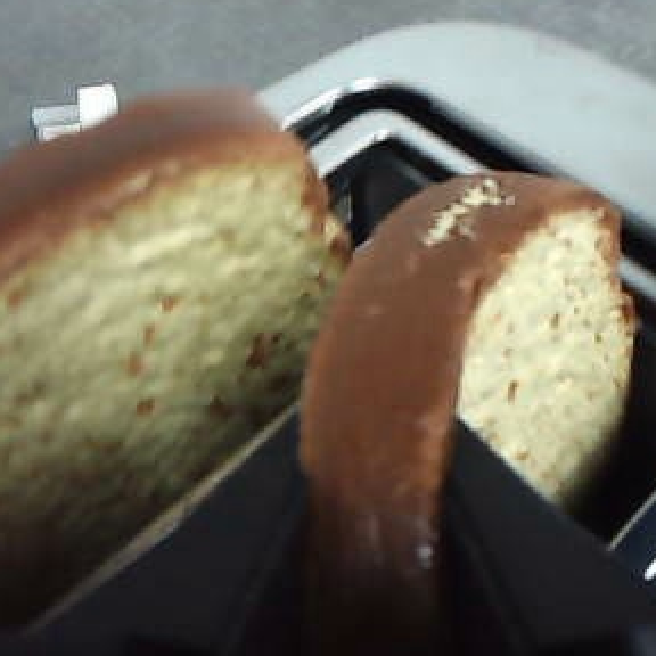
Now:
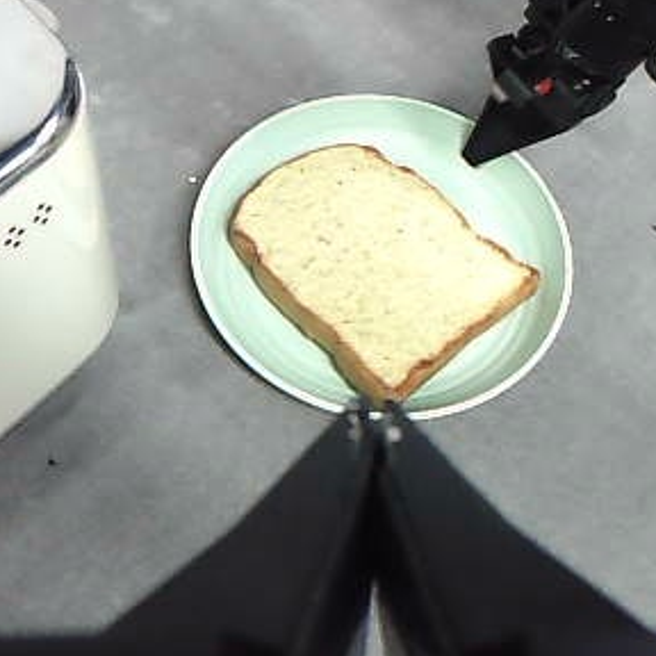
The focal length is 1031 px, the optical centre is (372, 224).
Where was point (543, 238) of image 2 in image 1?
out of view
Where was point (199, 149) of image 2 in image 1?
out of view
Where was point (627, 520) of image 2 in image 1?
out of view
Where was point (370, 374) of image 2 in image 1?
out of view
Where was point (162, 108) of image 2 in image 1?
out of view
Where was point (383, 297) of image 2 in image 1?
out of view
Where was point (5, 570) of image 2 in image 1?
out of view
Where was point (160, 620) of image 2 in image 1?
on the gripper
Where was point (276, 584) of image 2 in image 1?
on the gripper
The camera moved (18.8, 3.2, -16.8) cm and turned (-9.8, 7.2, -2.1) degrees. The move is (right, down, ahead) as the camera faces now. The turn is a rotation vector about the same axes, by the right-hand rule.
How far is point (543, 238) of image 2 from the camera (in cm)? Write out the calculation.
Match in image 1: out of view, so can't triangulate
Estimated depth ≈ 54.7 cm
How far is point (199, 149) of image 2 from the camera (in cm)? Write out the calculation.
Match in image 1: out of view, so can't triangulate
Estimated depth ≈ 58.4 cm
